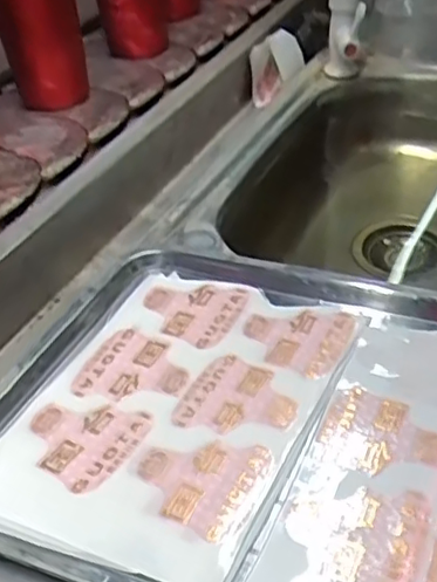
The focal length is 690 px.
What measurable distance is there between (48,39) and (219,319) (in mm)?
399

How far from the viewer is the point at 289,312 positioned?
0.51m

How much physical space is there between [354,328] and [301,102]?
0.40m

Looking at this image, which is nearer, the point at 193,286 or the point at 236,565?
the point at 236,565

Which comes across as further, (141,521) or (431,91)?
(431,91)

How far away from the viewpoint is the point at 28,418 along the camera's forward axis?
0.45 meters

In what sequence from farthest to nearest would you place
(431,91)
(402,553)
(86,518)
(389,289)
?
(431,91) → (389,289) → (86,518) → (402,553)

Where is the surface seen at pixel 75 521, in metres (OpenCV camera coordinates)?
(-0.079, 0.127, 0.375)

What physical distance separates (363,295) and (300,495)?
18.0 centimetres

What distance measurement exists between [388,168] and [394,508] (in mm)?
515

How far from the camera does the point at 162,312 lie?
1.708 ft

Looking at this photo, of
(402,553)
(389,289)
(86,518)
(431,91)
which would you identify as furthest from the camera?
(431,91)

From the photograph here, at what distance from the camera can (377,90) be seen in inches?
33.38

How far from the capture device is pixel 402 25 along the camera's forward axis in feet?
2.85

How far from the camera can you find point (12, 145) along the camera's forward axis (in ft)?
2.41

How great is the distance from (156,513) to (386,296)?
23.2 centimetres

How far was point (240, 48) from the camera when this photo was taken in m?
0.87

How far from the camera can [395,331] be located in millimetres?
479

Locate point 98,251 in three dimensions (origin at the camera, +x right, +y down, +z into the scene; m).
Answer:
(-0.110, -0.035, 0.667)

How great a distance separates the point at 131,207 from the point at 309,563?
1.494 ft

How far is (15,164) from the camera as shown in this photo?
0.69 meters

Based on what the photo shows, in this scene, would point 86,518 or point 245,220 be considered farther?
point 245,220

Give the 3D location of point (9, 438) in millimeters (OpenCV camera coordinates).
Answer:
(-130, 93, 434)
